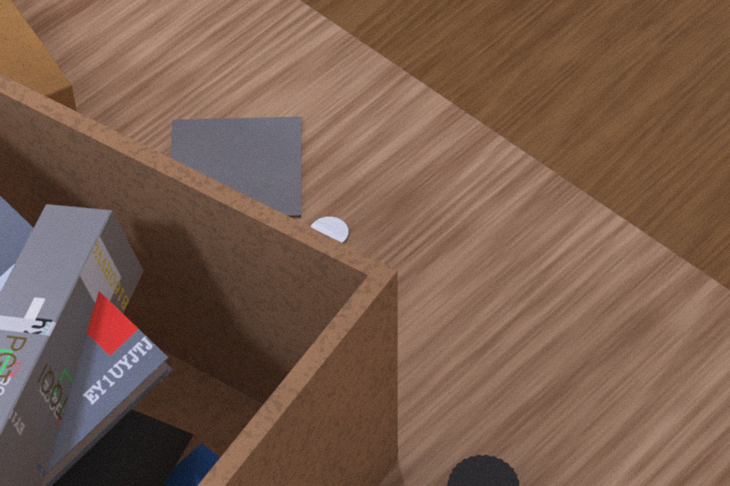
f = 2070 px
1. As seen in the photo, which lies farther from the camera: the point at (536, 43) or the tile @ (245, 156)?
The point at (536, 43)
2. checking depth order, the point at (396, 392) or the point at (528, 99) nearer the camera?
The point at (396, 392)
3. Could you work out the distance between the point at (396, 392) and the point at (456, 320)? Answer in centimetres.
12 centimeters
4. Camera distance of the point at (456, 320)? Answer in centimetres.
121 centimeters
